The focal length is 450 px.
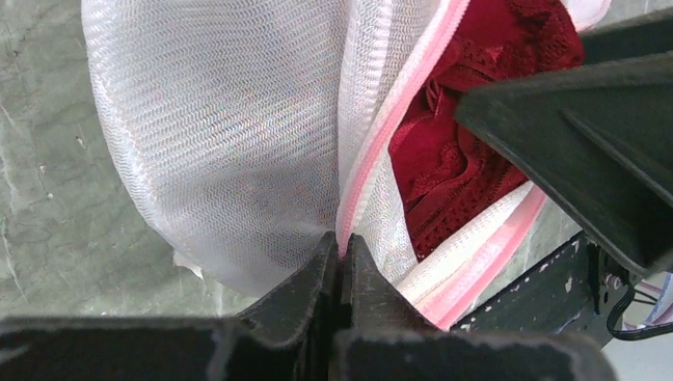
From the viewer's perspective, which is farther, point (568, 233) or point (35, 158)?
point (568, 233)

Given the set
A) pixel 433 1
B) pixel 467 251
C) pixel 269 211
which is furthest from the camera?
pixel 467 251

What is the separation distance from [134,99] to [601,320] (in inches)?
15.64

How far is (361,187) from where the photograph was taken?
5.01 inches

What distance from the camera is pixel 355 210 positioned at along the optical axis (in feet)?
0.425

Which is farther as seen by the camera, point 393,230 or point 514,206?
point 514,206

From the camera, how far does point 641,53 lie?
6.30 inches

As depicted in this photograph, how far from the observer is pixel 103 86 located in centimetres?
12.5

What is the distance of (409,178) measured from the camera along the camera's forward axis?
16.4cm

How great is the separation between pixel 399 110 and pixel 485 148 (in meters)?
0.060

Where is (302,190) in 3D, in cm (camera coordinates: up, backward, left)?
(0.0, -14.1, 1.0)

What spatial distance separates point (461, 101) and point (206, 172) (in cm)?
8.3

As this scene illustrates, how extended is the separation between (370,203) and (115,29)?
85 mm

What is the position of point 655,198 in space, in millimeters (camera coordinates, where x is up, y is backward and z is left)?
(-2, -124, -93)

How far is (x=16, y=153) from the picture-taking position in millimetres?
142

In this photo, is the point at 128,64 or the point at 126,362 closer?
the point at 126,362

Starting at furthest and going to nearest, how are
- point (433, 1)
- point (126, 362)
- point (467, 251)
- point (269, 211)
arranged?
point (467, 251), point (269, 211), point (433, 1), point (126, 362)

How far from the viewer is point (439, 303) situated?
0.528 feet

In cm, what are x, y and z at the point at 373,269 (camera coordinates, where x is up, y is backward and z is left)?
(-1.9, -10.8, -0.9)

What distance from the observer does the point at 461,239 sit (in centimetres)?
16.6

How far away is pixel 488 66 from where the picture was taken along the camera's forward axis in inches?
6.16

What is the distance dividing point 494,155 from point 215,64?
0.352ft

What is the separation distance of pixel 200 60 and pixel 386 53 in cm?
5.2
